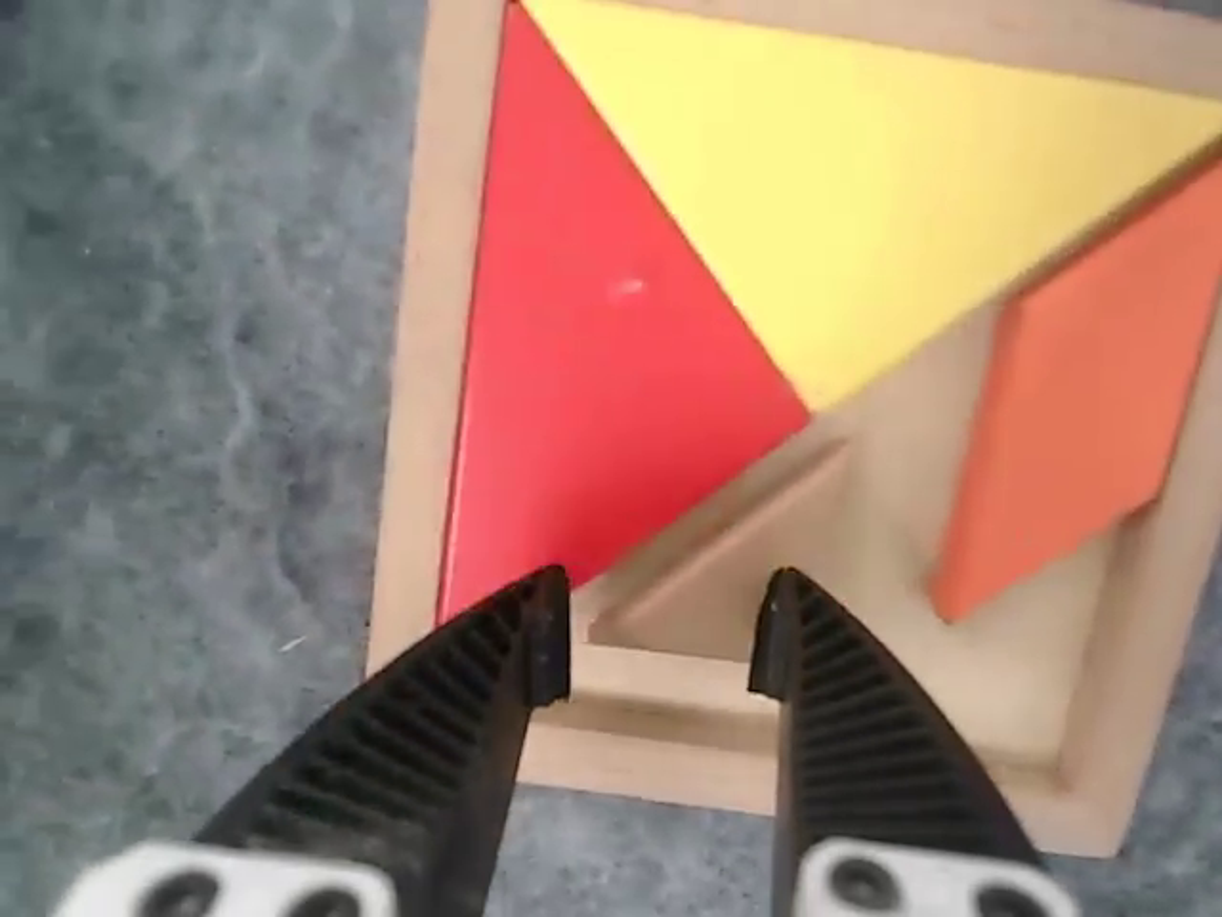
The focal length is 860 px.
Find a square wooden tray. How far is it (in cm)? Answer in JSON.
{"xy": [430, 346], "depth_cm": 12.0}
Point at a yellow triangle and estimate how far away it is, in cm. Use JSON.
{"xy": [860, 172], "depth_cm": 11.6}
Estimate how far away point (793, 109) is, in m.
0.114
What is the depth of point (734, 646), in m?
0.134
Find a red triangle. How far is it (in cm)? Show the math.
Position in the image: (594, 383)
Edge pixels: (470, 311), (758, 342)
Apparent span = sqrt((758 - 470)**2 + (342 - 311)**2) = 290 px
True span ~ 4.0 cm
Depth = focal length * true span / apparent span = 860 * 4.0 / 290 = 11.9 cm
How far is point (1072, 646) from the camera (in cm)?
13.6
